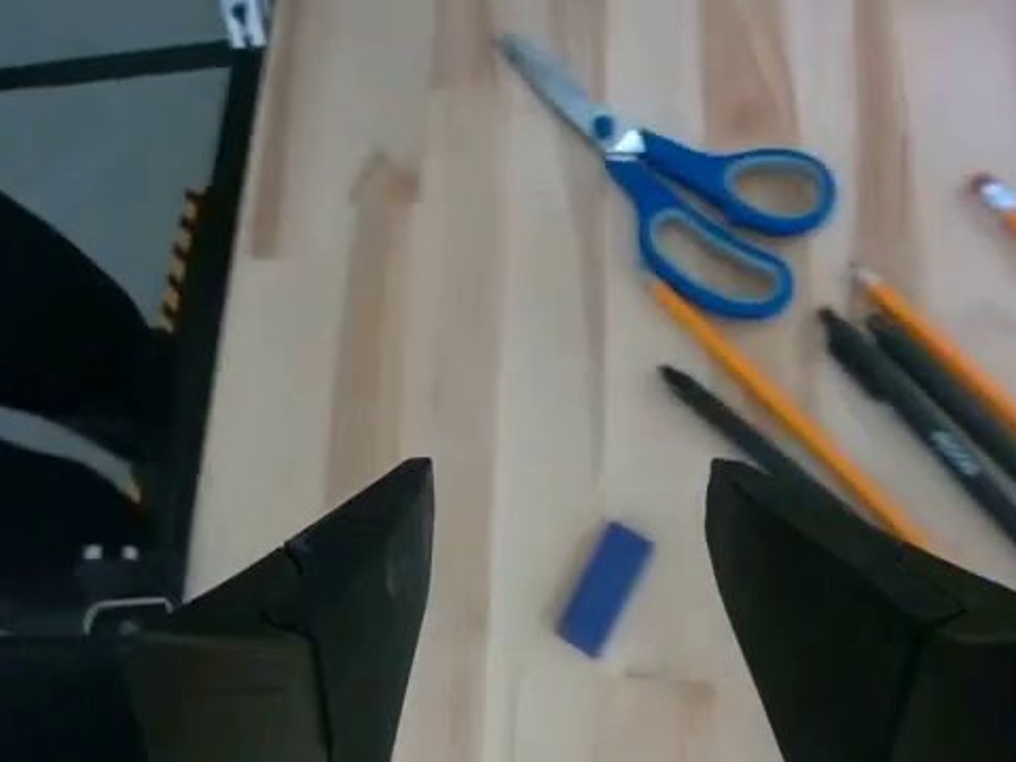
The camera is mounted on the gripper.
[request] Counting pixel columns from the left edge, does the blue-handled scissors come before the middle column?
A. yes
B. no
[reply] B
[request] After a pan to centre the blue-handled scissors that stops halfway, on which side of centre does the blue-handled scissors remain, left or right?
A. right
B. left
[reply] A
